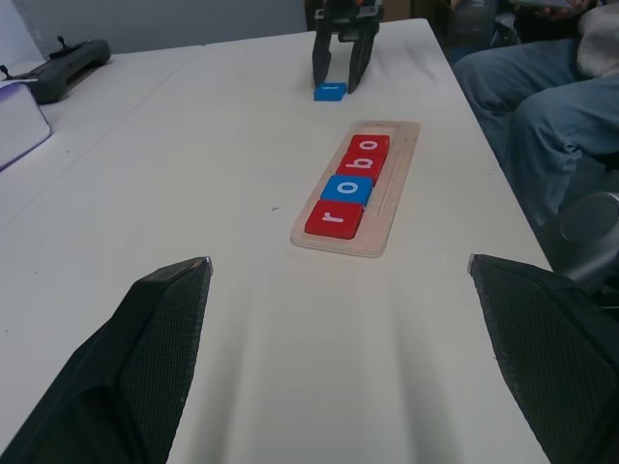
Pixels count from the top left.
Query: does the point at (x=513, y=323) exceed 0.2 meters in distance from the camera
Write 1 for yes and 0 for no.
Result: 0
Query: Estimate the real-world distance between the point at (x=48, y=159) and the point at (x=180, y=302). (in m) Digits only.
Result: 0.416
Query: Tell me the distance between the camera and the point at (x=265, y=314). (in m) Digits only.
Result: 0.206
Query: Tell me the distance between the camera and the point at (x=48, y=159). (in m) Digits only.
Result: 0.399
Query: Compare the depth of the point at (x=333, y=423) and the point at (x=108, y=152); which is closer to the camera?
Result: point at (x=333, y=423)
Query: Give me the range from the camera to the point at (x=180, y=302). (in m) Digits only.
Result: 0.080
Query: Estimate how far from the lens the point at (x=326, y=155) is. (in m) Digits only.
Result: 0.330
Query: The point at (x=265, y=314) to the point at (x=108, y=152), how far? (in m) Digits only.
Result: 0.293
